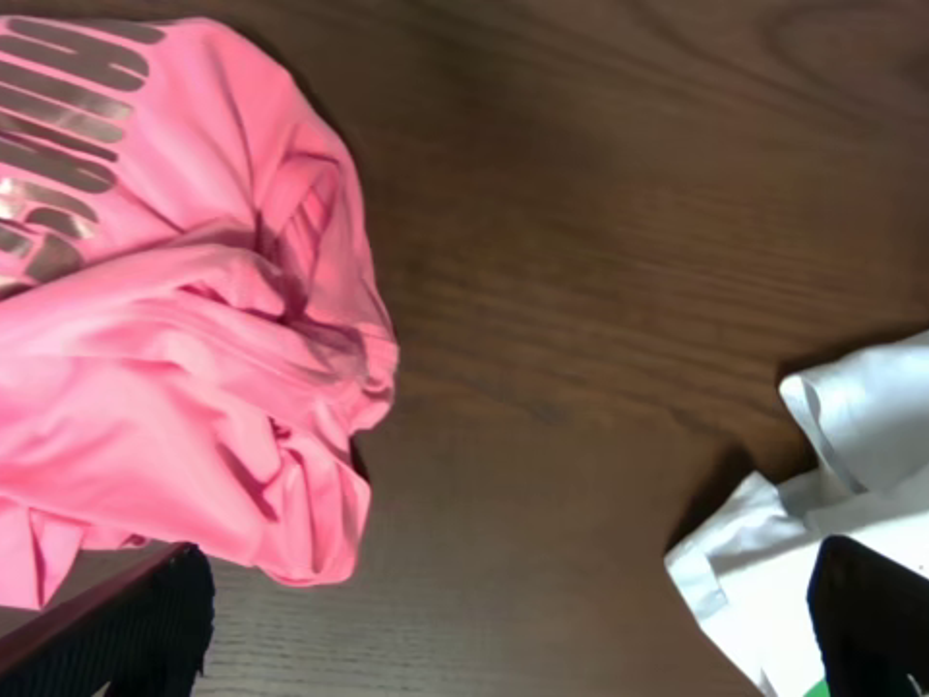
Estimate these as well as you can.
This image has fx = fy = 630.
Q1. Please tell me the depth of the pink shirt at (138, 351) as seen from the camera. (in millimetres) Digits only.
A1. 239

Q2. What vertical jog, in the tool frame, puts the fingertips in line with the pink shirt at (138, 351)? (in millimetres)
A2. down: 34

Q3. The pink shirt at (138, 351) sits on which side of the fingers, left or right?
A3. left

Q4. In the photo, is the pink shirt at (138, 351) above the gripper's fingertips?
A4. yes

